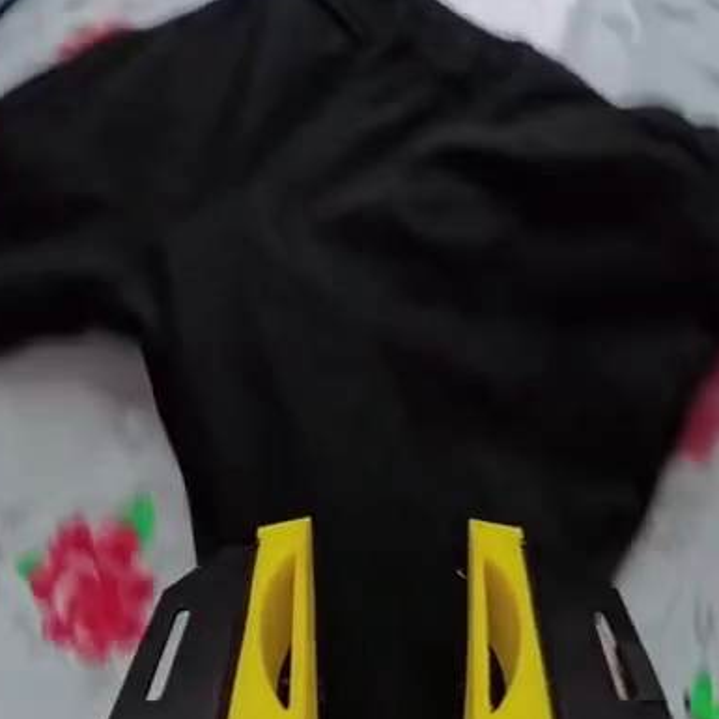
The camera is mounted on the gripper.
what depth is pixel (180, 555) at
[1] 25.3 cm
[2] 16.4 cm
1
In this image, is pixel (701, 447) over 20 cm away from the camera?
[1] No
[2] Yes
2
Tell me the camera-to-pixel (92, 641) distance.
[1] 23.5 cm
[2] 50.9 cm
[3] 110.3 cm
1
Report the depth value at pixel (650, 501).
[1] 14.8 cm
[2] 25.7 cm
2
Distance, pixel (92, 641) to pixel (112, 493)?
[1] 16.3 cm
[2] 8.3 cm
2
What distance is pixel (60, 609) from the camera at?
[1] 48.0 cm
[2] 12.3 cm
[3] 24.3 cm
3
